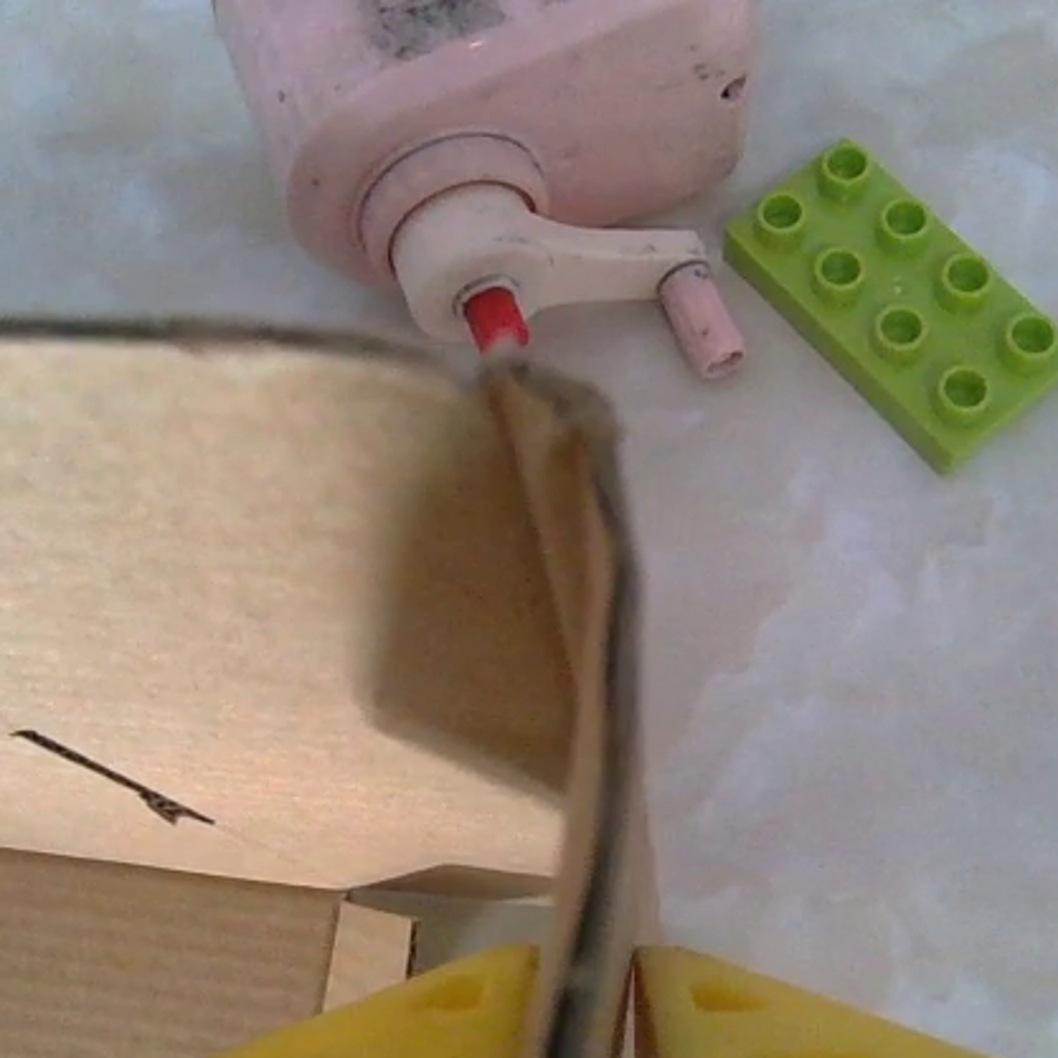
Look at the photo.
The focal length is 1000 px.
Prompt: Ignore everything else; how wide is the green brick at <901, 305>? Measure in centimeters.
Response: For the green brick at <901, 305>, the width is 3.1 cm.

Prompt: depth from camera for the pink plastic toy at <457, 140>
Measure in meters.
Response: The depth of the pink plastic toy at <457, 140> is 0.159 m.

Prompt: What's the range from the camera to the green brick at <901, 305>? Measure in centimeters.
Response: The estimated depth of the green brick at <901, 305> from the camera is 17.9 cm.

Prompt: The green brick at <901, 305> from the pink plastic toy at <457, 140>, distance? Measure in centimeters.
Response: The distance of the green brick at <901, 305> from the pink plastic toy at <457, 140> is about 8.3 cm.

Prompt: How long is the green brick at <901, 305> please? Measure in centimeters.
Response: Tip to tip, the green brick at <901, 305> measures about 6.3 cm.

